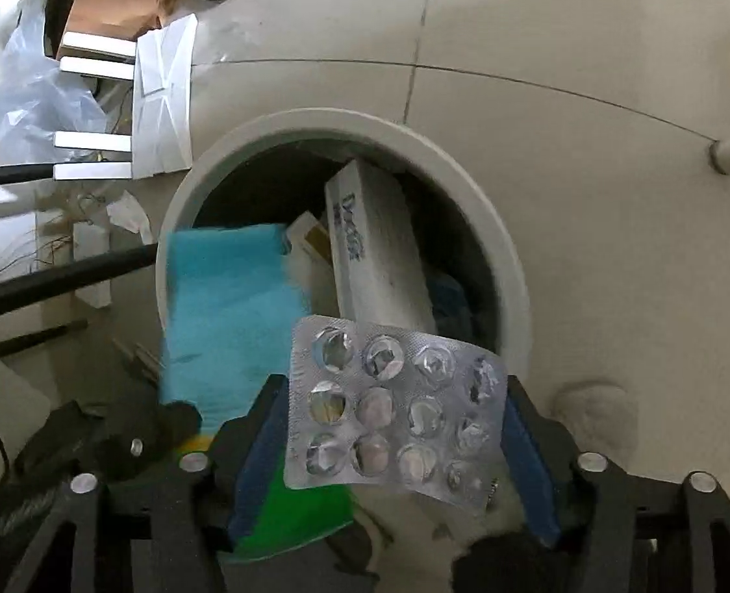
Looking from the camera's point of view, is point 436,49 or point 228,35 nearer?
point 436,49

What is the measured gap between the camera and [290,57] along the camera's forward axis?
0.459 metres

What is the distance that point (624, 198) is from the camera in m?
0.369

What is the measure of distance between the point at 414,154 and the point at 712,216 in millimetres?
404

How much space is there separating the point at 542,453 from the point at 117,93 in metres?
0.777

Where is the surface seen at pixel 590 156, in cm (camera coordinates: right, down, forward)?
(24.5, -15.2, 37.2)

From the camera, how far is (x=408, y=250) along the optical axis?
0.255m

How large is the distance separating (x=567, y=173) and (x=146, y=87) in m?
0.616

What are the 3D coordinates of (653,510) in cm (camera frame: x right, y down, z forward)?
(5.7, 4.5, 5.8)

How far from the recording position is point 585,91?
0.353 metres

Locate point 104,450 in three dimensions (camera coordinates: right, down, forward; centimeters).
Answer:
(-9.5, 5.6, 11.6)

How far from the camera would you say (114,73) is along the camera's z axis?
48.9 cm

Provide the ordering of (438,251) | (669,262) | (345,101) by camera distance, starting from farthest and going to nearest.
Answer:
1. (345,101)
2. (669,262)
3. (438,251)

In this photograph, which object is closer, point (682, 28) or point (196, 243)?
point (196, 243)

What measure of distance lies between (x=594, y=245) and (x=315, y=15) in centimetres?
45.0

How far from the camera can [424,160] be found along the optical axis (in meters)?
0.184

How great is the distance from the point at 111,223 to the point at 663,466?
39.11 inches

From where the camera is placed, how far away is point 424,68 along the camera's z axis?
1.346ft

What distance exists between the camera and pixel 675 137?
12.84 inches

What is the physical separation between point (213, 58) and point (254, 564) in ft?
2.371

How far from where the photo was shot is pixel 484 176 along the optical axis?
0.420m

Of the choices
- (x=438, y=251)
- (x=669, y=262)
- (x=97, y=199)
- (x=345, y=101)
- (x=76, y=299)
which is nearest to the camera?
(x=438, y=251)

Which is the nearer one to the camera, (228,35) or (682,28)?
(682,28)
